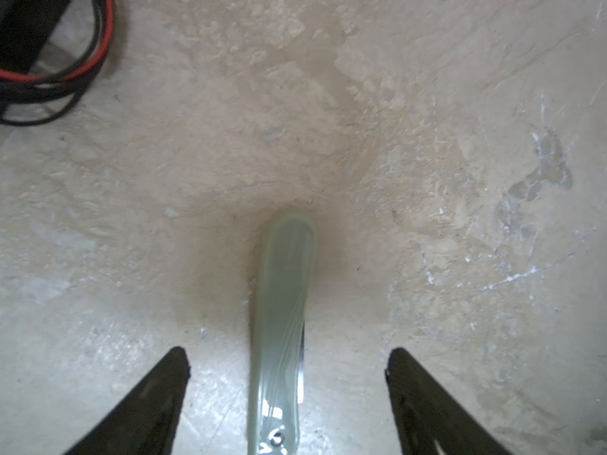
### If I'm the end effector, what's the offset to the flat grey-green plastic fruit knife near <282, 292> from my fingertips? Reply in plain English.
About 0.2 centimeters to the left, 0.5 centimeters up and 2.8 centimeters forward.

